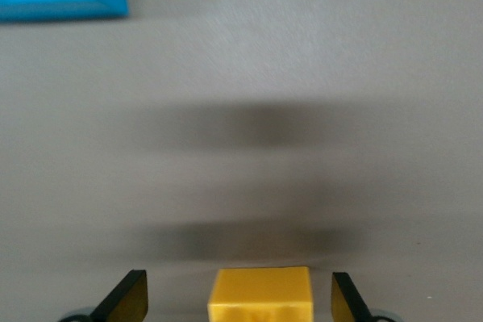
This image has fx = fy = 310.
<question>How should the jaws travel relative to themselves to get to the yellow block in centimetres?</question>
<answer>0.9 cm right, then 2.9 cm down, then 2.3 cm forward.</answer>
